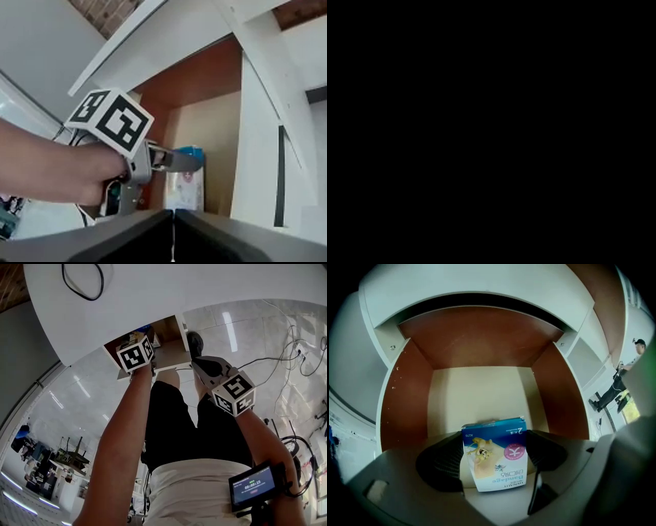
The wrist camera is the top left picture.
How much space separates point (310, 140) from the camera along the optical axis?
0.509 m

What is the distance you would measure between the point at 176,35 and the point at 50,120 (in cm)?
63.2

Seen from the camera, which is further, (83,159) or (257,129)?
(257,129)

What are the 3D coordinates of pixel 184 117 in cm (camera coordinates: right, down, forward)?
(5.2, -3.4, 46.0)

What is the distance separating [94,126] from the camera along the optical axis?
0.179 metres

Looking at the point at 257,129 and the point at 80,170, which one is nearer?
the point at 80,170

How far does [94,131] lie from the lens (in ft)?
0.586

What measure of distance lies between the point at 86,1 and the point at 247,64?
98.2 centimetres

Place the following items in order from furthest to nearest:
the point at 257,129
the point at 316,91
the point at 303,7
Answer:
1. the point at 316,91
2. the point at 303,7
3. the point at 257,129

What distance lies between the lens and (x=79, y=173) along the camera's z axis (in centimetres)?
18.5

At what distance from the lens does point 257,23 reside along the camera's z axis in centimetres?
26.3

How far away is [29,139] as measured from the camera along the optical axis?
165mm

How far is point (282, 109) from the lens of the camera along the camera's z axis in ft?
0.882

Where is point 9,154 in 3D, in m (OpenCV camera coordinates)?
(-0.148, 0.023, 0.147)

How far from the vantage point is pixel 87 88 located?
78.8 centimetres

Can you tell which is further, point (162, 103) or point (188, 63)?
point (162, 103)

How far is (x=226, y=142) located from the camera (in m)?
0.331

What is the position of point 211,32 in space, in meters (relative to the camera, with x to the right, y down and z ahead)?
(0.061, -0.128, 0.211)

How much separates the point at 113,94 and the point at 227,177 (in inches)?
9.10

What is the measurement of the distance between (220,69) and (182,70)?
6.9 centimetres

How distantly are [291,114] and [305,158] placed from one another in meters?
0.166

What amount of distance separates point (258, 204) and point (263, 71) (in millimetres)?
183

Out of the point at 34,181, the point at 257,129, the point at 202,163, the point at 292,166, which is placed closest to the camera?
the point at 34,181
